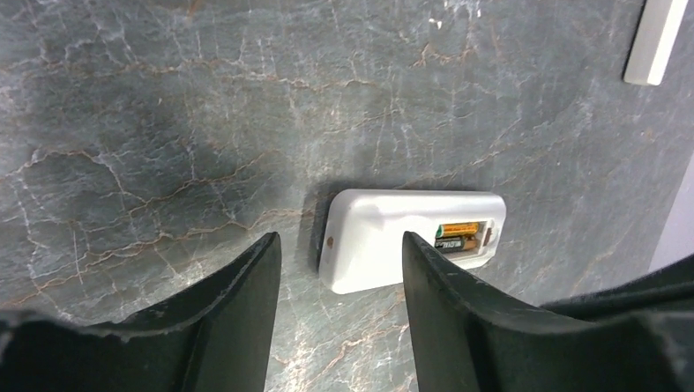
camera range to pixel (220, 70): 5.1 inches
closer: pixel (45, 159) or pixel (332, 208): pixel (45, 159)
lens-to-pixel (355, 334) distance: 8.5 inches
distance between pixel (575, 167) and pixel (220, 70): 12.5 inches
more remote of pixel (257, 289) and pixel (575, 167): pixel (575, 167)
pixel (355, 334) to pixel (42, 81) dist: 7.1 inches
